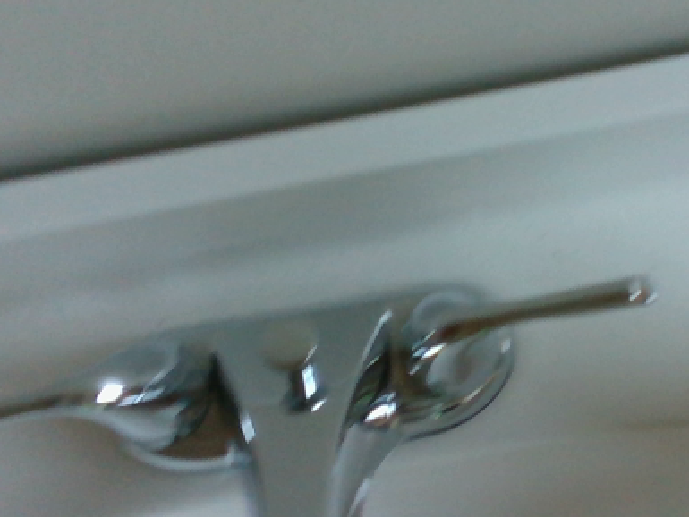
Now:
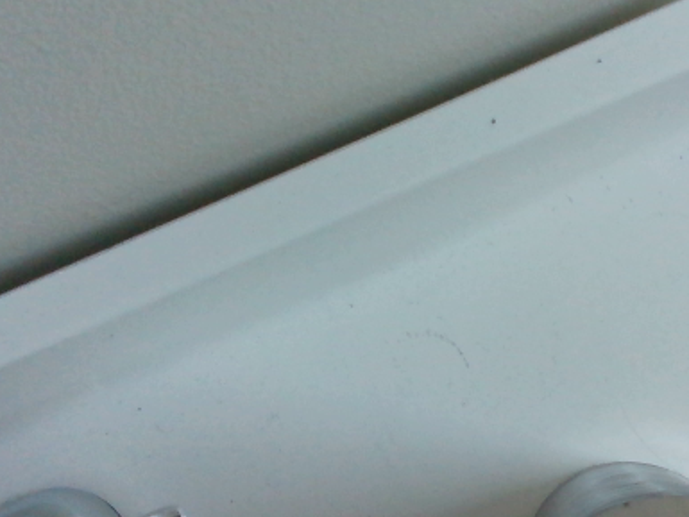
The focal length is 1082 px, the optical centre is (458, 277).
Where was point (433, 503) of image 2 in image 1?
out of view
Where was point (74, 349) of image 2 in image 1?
[549, 157]
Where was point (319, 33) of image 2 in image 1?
out of view
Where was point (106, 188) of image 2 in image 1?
[640, 24]
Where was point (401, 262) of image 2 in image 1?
out of view
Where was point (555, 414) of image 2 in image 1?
out of view
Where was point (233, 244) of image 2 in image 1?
out of view
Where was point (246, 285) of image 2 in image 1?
[676, 146]
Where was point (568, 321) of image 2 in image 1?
out of view
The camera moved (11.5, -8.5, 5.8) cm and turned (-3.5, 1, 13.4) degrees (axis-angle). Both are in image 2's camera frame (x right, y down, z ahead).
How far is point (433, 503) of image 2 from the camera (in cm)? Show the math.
In image 1: out of view, so can't triangulate
Estimated depth ≈ 32.9 cm
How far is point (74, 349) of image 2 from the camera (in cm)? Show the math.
In image 1: (549, 157)
Lens distortion: small
With the camera's turn undone = (549, 157) rotated by (3.5, -1, -13.4) degrees = (493, 74)
Shift in x = 493 − 74 = 419 px
Pixels from centre = 493 − 458 = 35 px
Depth = (focal length × move right − pixels from centre × move ahead) ÷ shift = (1082 × 11.5 − 35 × 5.8) ÷ 419 = (12443 − 203) ÷ 419 = 12240 ÷ 419 = 29.2 cm
